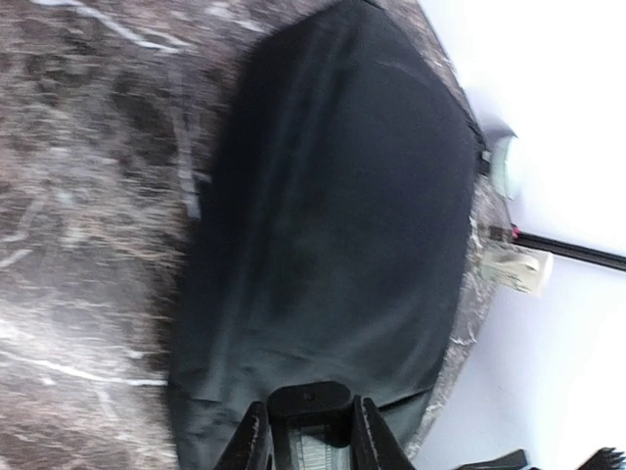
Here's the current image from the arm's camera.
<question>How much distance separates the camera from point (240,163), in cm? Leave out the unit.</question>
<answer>17.6</answer>
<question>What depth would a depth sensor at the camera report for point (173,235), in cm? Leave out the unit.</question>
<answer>22.1</answer>
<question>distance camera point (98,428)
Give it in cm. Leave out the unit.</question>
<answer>19.9</answer>
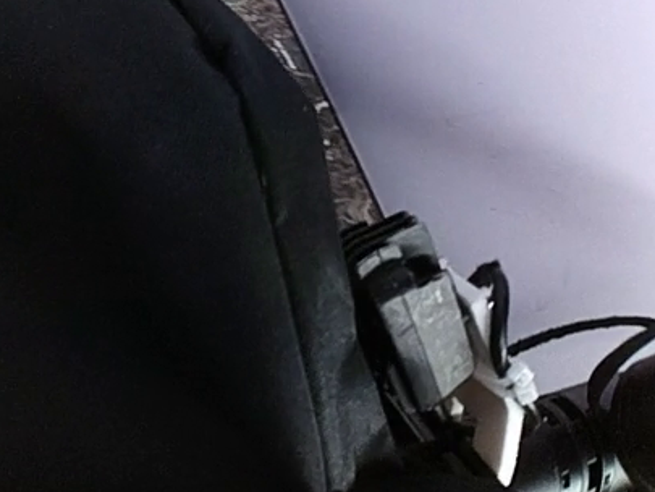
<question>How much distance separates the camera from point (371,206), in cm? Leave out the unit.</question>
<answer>65.4</answer>
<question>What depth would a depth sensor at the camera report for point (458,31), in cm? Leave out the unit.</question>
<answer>58.7</answer>
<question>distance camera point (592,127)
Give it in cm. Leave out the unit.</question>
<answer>55.1</answer>
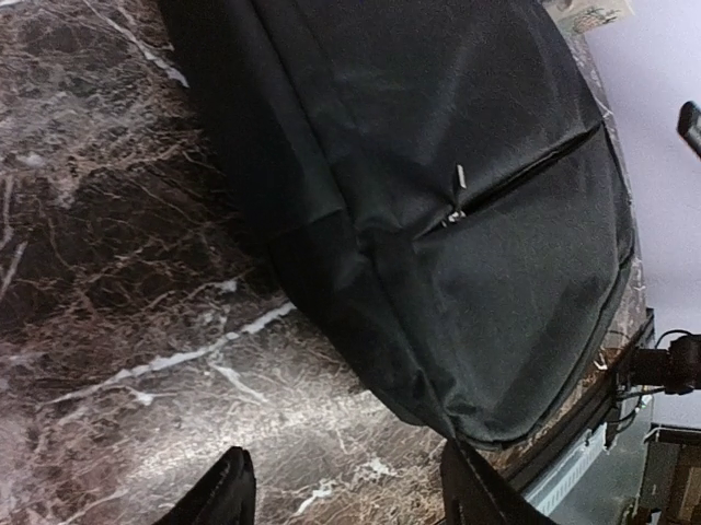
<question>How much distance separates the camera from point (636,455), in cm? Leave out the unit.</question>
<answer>55.0</answer>
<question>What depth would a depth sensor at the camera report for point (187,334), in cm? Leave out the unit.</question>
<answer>17.1</answer>
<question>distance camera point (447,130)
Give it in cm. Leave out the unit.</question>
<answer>14.2</answer>
